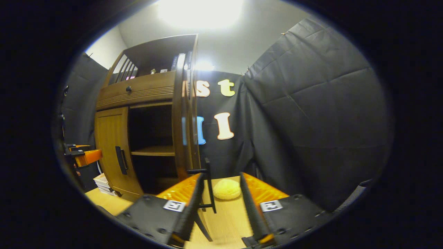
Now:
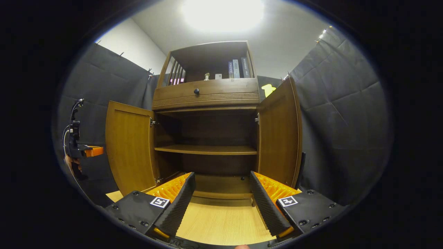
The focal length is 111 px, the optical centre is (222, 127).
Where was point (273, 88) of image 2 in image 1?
[231, 83]
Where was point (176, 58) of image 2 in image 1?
[128, 56]
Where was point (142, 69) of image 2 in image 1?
[104, 69]
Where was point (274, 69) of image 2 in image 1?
[237, 65]
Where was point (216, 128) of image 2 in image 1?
[160, 127]
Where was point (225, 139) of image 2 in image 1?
[170, 139]
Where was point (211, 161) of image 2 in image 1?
[158, 163]
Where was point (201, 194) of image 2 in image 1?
hidden
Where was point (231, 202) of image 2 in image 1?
hidden
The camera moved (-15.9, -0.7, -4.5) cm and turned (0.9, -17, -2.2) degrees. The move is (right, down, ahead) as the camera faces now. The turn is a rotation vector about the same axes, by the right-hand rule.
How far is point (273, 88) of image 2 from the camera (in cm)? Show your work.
Same point in image 1: (231, 83)
Lens distortion: too large to triangulate
Depth by eye ~ 123.9 cm
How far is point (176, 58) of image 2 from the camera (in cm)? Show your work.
Same point in image 1: (128, 56)
Lens distortion: too large to triangulate
Depth by eye ~ 68.1 cm
